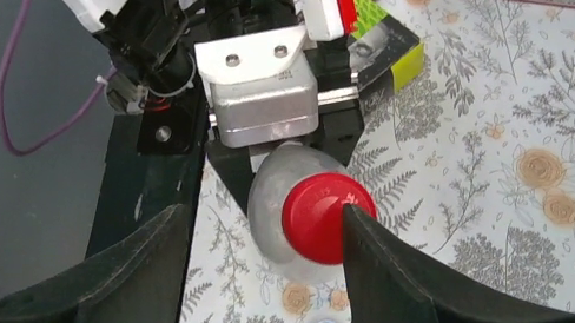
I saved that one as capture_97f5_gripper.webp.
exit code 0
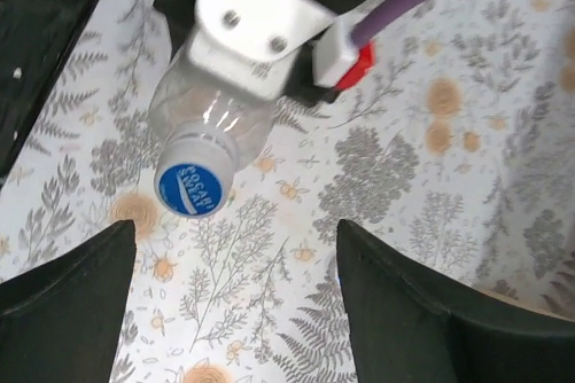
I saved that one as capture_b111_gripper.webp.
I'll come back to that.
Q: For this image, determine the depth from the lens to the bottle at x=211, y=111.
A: It's roughly 18.9 centimeters from the lens.
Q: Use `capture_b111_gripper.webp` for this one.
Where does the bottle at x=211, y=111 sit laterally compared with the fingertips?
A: 1.0 centimeters left.
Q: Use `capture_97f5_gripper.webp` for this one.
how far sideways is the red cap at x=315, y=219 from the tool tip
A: Looks like 1.7 centimeters right.
